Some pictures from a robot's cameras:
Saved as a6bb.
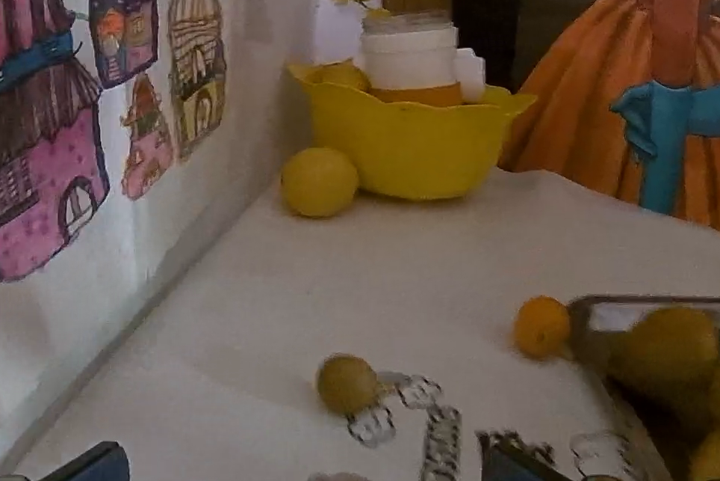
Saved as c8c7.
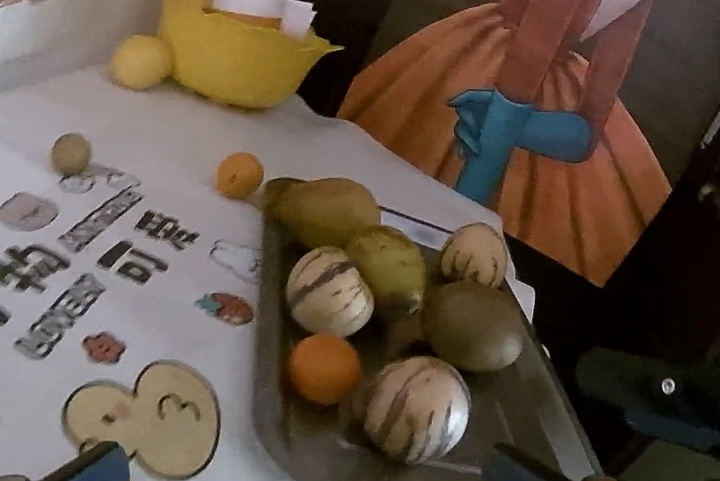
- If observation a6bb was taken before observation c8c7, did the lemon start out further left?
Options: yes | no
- no
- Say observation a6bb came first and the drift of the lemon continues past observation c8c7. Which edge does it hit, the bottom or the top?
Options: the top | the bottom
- the top
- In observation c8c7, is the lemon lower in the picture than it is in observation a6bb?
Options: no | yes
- no
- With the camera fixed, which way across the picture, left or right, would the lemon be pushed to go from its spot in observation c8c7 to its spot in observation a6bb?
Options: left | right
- right
